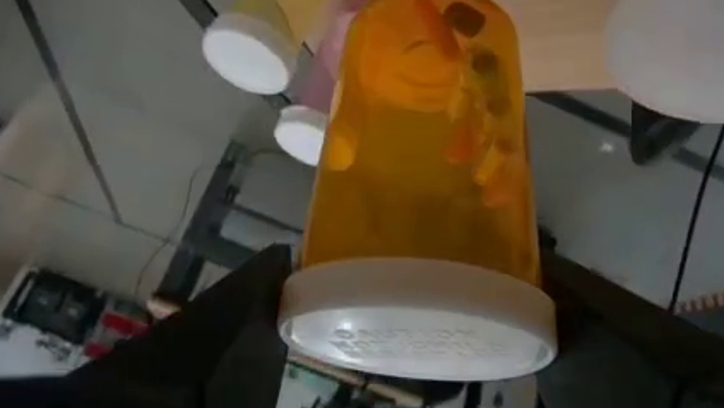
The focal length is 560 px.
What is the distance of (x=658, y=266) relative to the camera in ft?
7.487

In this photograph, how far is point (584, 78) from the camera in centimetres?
19.8

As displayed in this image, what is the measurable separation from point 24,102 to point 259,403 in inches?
132.68

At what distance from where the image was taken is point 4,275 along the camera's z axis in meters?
4.694

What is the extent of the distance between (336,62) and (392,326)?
0.420ft

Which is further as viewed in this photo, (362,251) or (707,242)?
(707,242)

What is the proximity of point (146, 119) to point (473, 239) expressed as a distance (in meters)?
2.780

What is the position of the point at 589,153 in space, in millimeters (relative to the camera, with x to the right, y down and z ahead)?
(725, -162, 1755)

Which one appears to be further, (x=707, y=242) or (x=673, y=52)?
(x=707, y=242)

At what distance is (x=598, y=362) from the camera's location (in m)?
0.077

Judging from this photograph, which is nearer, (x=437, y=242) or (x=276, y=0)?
(x=437, y=242)

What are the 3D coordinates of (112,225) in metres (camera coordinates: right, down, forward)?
(-1.832, 0.153, 4.057)

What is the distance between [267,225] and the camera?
2.679 metres

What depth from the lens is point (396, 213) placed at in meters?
0.089

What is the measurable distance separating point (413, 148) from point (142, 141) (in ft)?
9.911

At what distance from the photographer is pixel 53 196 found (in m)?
4.046

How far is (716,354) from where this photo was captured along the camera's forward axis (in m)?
0.065

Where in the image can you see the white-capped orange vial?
(421,156)
